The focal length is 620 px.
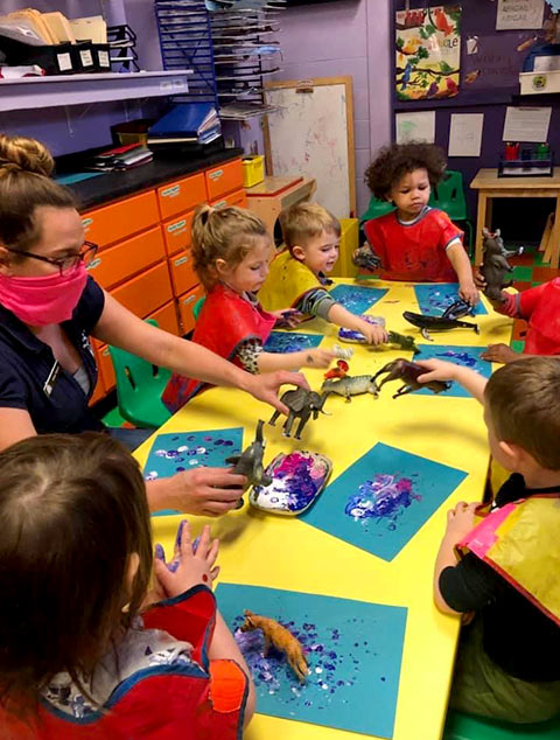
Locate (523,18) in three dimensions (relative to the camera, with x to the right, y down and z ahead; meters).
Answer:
(1.59, -2.30, 4.02)

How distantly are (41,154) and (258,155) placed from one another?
3.27 m

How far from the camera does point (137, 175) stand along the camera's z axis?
3.08 metres

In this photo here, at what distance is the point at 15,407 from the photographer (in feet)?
3.81

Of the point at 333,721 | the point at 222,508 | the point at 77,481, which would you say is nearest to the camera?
the point at 77,481

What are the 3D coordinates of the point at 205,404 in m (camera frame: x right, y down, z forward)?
(-0.18, 0.08, 1.52)

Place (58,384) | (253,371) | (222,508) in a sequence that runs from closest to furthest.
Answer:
1. (222,508)
2. (58,384)
3. (253,371)

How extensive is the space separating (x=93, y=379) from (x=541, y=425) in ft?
3.32

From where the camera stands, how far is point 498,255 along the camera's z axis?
71.1 inches

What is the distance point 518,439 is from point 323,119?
4198 millimetres

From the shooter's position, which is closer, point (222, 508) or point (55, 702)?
point (55, 702)

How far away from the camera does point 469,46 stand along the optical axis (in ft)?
13.8

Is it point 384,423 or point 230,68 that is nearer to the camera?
point 384,423

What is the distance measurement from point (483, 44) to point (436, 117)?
1.74 feet

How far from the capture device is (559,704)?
0.92 m

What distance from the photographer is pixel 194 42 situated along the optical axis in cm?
383

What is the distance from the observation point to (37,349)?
1.26m

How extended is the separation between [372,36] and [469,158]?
1.10m

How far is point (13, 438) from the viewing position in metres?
1.11

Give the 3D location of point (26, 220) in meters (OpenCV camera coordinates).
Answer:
(-0.48, -0.28, 1.16)

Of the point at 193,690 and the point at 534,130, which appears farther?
the point at 534,130

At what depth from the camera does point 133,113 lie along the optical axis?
386 cm

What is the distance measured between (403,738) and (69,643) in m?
0.40
